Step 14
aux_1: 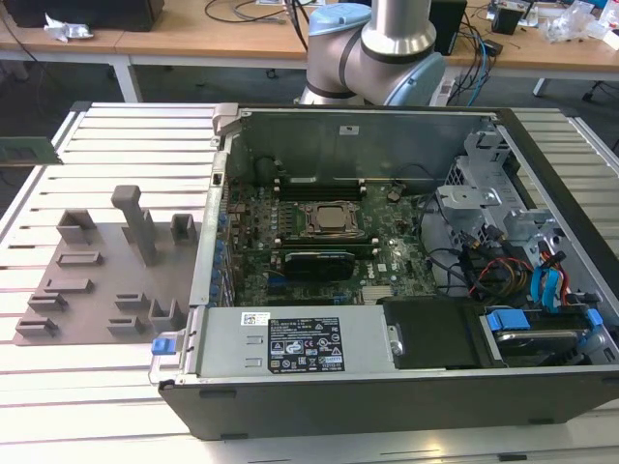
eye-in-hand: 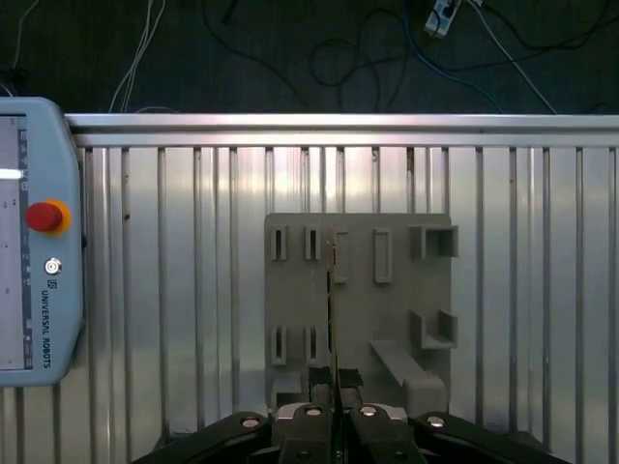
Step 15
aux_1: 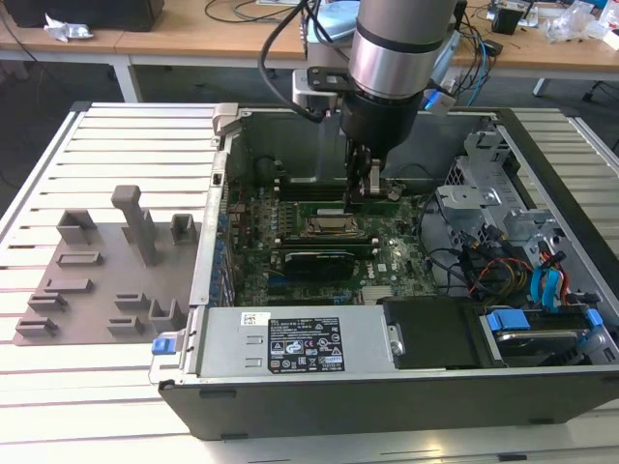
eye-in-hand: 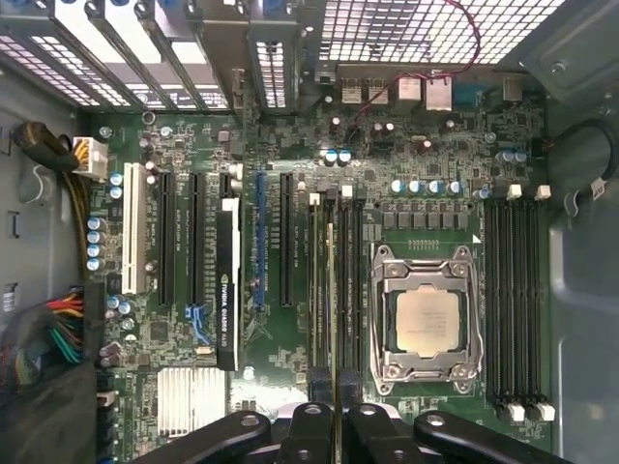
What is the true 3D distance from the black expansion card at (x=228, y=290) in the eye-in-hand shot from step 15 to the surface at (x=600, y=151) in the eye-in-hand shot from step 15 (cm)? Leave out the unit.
23.3
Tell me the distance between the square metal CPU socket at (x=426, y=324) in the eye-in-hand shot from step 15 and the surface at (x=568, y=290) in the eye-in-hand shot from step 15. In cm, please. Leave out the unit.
10.0
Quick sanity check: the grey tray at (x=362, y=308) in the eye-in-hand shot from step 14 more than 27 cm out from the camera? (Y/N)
Y
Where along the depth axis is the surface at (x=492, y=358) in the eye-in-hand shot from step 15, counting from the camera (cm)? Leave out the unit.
26.4
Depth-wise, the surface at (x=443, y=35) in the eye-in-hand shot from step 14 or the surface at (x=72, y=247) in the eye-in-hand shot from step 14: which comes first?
surface at (x=72, y=247) in the eye-in-hand shot from step 14
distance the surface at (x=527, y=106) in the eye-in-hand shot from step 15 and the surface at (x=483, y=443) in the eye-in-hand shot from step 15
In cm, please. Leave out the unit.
25.7
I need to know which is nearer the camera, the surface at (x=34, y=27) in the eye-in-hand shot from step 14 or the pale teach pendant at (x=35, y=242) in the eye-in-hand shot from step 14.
pale teach pendant at (x=35, y=242) in the eye-in-hand shot from step 14
